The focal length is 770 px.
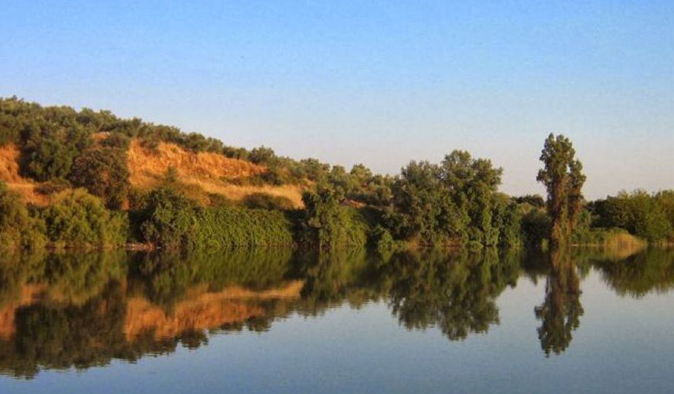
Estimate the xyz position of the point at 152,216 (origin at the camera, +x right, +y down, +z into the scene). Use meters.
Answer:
(-10.75, 1.13, 44.72)

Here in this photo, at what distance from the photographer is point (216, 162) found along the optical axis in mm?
60541

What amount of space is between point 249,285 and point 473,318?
9.41 metres

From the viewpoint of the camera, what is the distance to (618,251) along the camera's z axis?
193 feet

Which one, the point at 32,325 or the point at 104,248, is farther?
the point at 104,248

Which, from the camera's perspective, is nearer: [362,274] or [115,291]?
[115,291]

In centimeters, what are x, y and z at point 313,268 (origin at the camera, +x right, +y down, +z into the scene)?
(-107, 327, 3518)

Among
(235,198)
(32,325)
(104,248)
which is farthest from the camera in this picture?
(235,198)

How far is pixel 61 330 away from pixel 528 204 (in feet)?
209

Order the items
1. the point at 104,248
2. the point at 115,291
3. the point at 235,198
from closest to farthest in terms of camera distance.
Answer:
the point at 115,291 → the point at 104,248 → the point at 235,198

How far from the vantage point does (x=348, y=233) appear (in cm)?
5294

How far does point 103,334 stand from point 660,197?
65.2 m

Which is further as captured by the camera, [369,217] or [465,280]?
[369,217]

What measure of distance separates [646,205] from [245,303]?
54.2 meters

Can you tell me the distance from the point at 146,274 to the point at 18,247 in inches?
522

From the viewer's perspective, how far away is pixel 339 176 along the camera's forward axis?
234ft

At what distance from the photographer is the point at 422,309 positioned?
72.2 ft

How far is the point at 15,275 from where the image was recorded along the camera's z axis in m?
27.6

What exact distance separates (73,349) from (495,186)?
47.2 metres

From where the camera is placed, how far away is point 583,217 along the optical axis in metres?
64.2

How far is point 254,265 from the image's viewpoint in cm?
3570

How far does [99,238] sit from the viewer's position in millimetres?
42801

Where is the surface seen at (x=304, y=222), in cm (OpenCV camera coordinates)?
(-213, 171, 5058)
